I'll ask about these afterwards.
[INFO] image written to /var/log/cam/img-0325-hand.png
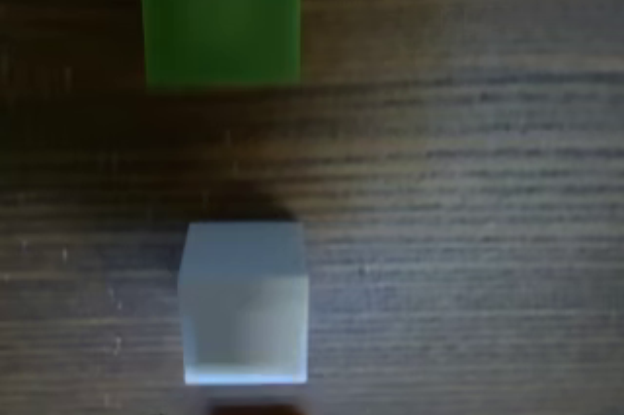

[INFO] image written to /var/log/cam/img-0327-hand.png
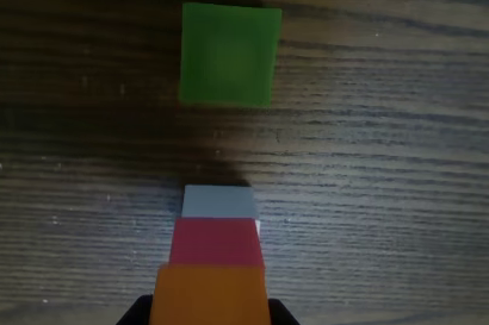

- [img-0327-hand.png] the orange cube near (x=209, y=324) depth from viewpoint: 8 cm
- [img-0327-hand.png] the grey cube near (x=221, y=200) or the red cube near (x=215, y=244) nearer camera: The red cube
